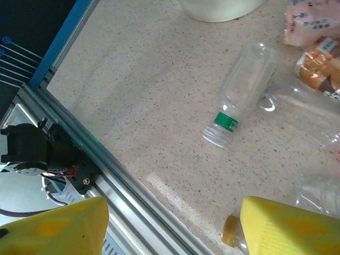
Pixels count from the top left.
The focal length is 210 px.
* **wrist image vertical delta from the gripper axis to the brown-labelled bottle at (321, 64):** Up by 31 mm
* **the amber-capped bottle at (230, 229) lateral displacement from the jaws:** Right by 80 mm
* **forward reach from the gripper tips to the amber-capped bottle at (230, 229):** 126 mm
